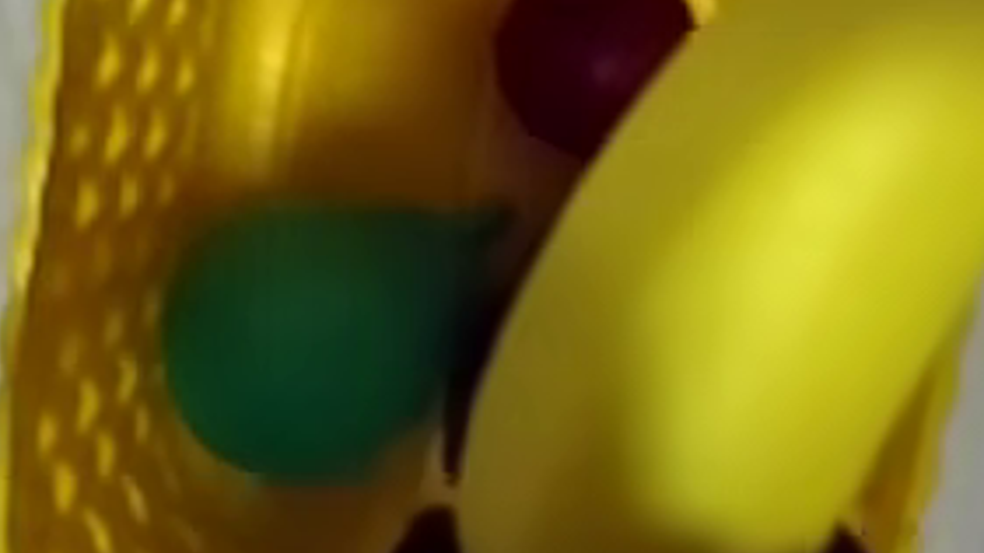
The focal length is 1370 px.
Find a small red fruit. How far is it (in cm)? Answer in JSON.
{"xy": [586, 43], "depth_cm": 29.2}
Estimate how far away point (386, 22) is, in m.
0.316
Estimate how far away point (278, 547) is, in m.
0.297
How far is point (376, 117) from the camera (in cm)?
31.9
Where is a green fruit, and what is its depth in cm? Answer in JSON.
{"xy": [306, 337], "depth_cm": 26.9}
